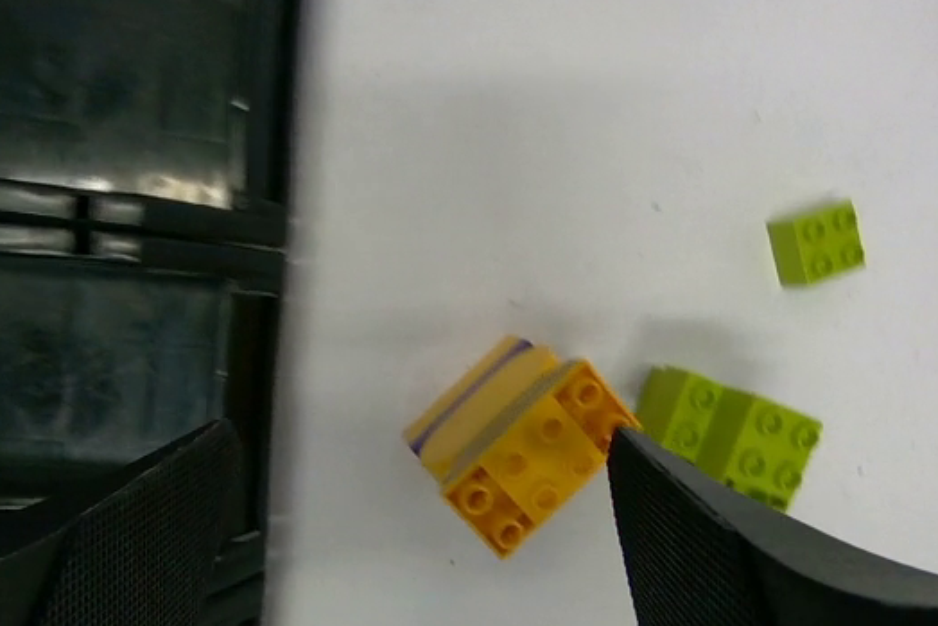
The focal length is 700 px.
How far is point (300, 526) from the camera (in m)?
0.297
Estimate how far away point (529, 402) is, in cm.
22.6
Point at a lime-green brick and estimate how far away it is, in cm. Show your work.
Pixel: (815, 244)
Edges: (808, 212), (826, 278)
Size in pixels = √((826 - 808)² + (278 - 212)²) = 68 px
True size ≈ 3.0 cm
Depth = focal length × true size / size in pixels = 700 × 3.0 / 68 = 30.9 cm
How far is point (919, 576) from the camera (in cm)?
7.3
